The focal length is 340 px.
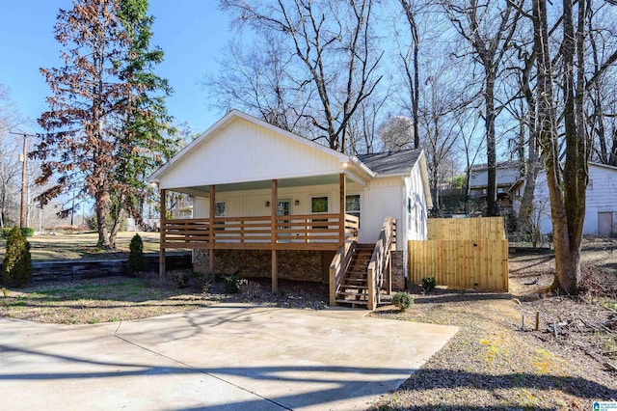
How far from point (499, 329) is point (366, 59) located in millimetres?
18864

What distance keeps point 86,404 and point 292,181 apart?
9.15m

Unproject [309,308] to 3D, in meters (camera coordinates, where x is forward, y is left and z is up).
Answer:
(8.69, -0.04, -2.64)

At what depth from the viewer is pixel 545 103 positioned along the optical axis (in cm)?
1002

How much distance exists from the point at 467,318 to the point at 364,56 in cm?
1842

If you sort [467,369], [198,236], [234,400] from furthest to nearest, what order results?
[198,236] → [467,369] → [234,400]

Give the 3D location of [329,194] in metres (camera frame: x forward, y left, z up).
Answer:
(12.76, -0.78, 0.42)

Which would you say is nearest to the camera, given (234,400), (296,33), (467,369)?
(234,400)

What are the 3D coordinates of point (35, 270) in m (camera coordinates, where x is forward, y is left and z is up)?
(11.20, 9.04, -2.15)

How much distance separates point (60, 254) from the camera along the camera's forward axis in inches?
565

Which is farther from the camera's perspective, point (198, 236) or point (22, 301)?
point (198, 236)

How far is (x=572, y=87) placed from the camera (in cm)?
933

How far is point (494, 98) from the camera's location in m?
10.1

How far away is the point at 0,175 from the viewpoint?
31047mm

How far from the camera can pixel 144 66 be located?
18.3 m

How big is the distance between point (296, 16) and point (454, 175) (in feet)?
107

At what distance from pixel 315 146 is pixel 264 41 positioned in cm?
1575

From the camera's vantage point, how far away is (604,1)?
9648 millimetres

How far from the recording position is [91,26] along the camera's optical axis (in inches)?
647

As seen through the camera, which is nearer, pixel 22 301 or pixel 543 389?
pixel 543 389

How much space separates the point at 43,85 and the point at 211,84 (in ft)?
32.3

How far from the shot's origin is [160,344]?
5.55 metres

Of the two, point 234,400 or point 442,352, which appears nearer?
point 234,400
